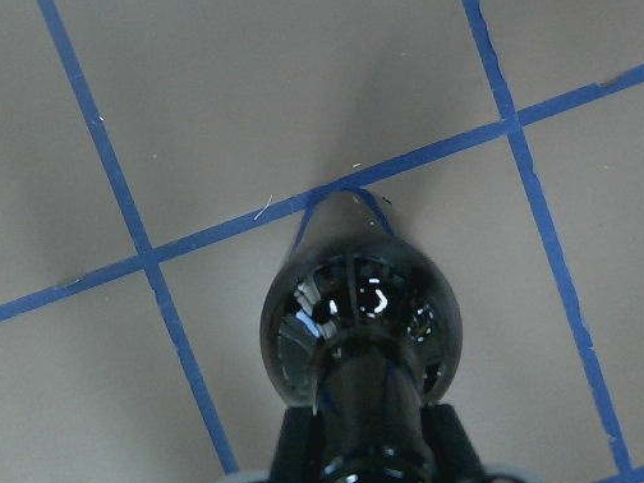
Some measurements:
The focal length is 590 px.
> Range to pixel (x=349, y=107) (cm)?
That's 35.7cm.
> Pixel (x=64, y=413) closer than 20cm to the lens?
No
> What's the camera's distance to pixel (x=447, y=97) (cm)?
Around 35.3cm.
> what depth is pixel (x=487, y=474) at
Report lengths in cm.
Somewhere near 11.9cm.
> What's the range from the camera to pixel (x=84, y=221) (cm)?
It's 37.9cm away.
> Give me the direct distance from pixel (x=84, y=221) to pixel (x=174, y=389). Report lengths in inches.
Around 4.9in.
